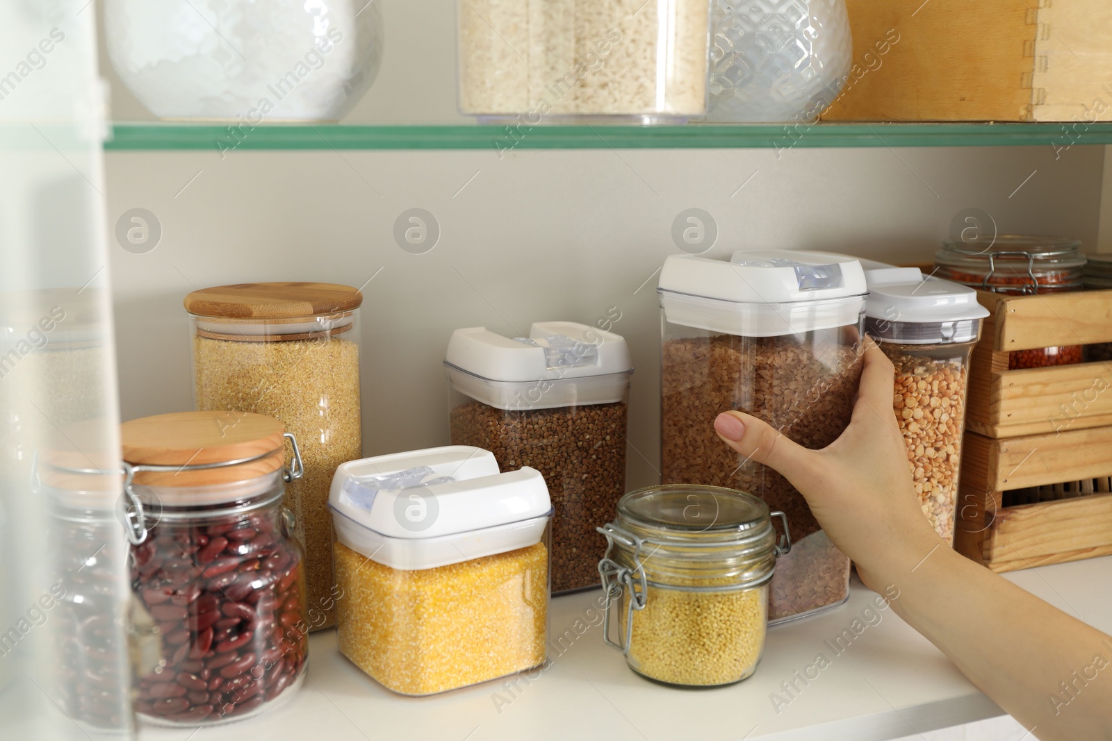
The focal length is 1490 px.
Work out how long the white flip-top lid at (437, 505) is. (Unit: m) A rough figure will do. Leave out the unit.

0.11

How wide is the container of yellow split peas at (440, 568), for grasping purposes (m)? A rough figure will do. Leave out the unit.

0.10

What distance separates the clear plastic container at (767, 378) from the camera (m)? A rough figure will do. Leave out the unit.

0.77

